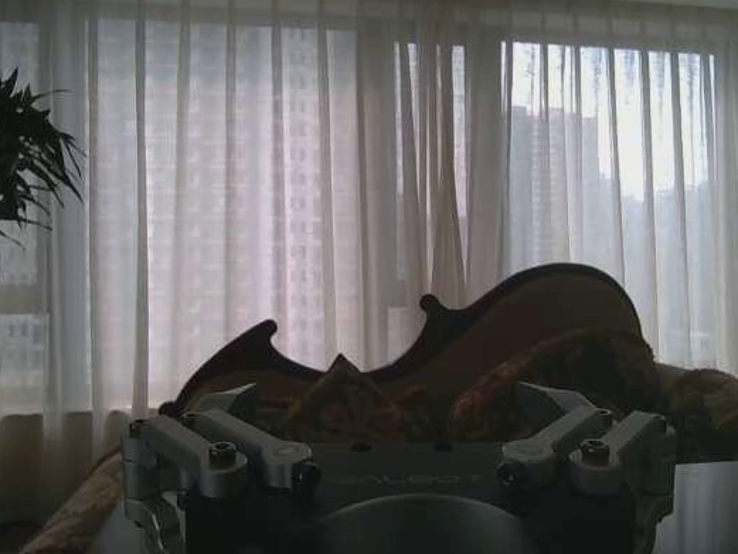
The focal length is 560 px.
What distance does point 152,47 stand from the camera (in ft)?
7.66

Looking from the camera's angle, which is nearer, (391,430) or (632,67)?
(391,430)

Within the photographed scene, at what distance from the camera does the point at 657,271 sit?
274.9 cm

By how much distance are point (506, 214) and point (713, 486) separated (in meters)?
2.09

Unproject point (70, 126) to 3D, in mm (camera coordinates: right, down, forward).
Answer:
(-1248, -628, 2279)

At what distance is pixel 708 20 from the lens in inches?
110.79

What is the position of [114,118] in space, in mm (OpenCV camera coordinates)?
(-1078, -672, 2313)

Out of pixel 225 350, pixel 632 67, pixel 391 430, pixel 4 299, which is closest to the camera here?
pixel 391 430

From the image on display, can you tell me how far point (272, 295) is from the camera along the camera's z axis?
7.984ft

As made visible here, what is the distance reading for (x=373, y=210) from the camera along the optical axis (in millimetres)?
2505

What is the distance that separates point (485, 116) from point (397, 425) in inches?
65.09

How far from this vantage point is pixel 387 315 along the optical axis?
99.15 inches

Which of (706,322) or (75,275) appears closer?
(75,275)

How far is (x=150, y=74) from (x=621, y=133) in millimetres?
2214

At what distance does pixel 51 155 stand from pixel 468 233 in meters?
1.72

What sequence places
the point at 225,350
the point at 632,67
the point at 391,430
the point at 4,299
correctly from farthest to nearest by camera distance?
1. the point at 632,67
2. the point at 4,299
3. the point at 225,350
4. the point at 391,430

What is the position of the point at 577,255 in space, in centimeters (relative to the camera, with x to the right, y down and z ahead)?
(99.3, -10.4, 267.0)

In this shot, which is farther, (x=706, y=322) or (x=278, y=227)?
(x=706, y=322)

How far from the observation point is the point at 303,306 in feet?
8.06

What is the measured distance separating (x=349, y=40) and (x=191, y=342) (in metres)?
1.51

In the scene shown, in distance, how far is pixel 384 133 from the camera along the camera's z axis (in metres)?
2.51

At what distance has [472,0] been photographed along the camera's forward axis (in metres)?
2.61

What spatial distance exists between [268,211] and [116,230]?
2.092 feet
